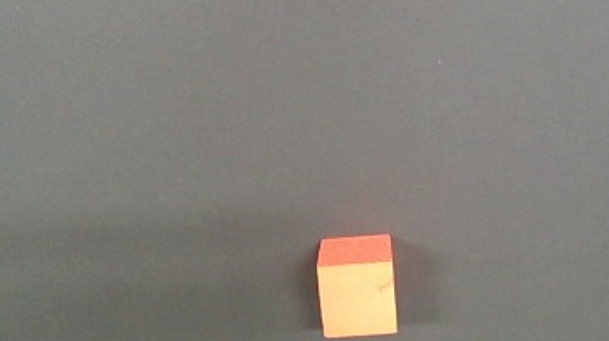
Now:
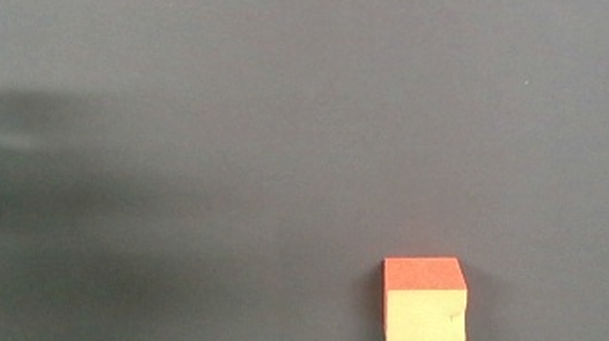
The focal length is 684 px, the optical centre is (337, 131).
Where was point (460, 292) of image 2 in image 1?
[386, 264]
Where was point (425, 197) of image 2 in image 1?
[352, 178]
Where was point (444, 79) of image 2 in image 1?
[359, 65]
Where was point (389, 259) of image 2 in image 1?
[326, 239]
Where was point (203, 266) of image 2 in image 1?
[151, 257]
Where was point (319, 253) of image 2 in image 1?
[258, 238]
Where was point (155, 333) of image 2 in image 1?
[113, 323]
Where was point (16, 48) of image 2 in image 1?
out of view
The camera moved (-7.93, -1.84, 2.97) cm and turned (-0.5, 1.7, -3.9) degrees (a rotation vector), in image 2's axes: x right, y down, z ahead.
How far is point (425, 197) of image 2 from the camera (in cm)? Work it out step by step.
Match in image 1: (352, 178)
Lens distortion: small
Corrected for the turn = (352, 178) rotated by (0.5, -1.7, 3.9) degrees = (329, 172)
Shift in x = 329 - 425 = -96 px
Pixels from centre = 329 - 337 = -8 px
Depth = (focal length * move right - pixels from centre * move ahead) / shift = (684 * (-7.93) - (-8) * 2.97) / (-96) = (-5424.12 - (-23.76)) / (-96) = -5400.36 / (-96) = 56.3 cm
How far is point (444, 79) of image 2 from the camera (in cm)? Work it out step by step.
Match in image 1: (359, 65)
Lens distortion: small
Corrected for the turn = (359, 65) rotated by (0.5, -1.7, 3.9) degrees = (343, 60)
Shift in x = 343 - 444 = -101 px
Pixels from centre = 343 - 337 = 6 px
Depth = (focal length * move right - pixels from centre * move ahead) / shift = (684 * (-7.93) - 6 * 2.97) / (-101) = (-5424.12 - 17.82) / (-101) = -5441.94 / (-101) = 53.9 cm
